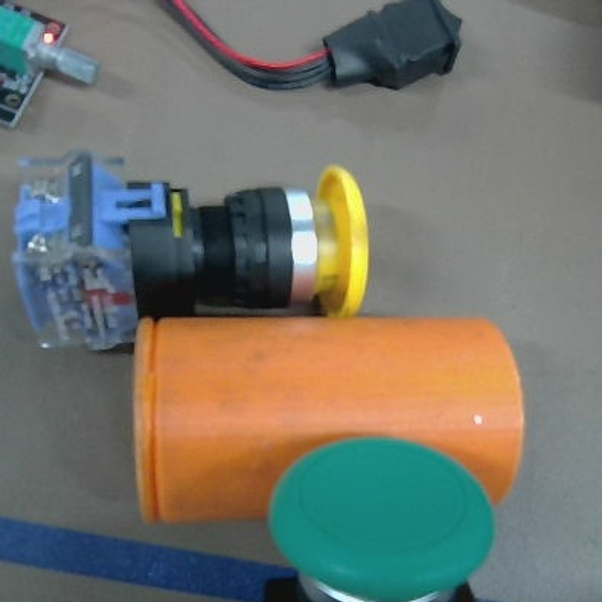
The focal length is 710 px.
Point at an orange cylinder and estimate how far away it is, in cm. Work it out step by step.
Position in the image: (238, 395)
Endpoints: (134, 420), (521, 415)
Span in the image = √((521 − 134)² + (420 − 415)²) = 387 px
Actual span ≈ 8.2 cm
Distance from the camera = focal length × actual span / span in the image = 710 × 8.2 / 387 = 15.0 cm
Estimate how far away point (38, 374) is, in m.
0.180
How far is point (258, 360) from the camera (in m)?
0.148
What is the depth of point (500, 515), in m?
0.191
